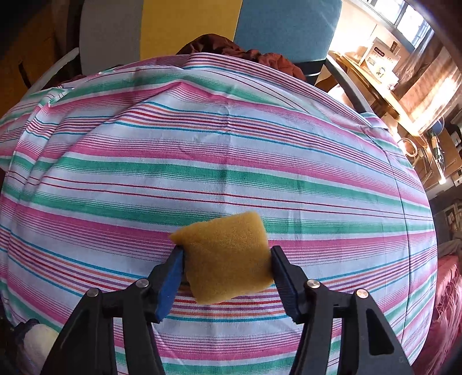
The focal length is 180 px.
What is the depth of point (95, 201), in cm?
13.3
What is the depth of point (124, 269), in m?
0.12
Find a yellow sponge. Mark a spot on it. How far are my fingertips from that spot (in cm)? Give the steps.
Where the fingertips would meet: at (228, 250), depth ≈ 12.9 cm
Yellow sponge: at (228, 255), depth ≈ 10.3 cm
Ahead = object depth - fingertip depth = 10.3 - 12.9 = -2.6 cm
Right of the fingertips ≈ 0.0 cm
Down from the fingertips ≈ -0.4 cm
Total distance = sqrt(ahead^2 + right^2 + down^2) = sqrt((-2.6)^2 + 0.0^2 + (-0.4)^2) = 2.6 cm
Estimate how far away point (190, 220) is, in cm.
14.5
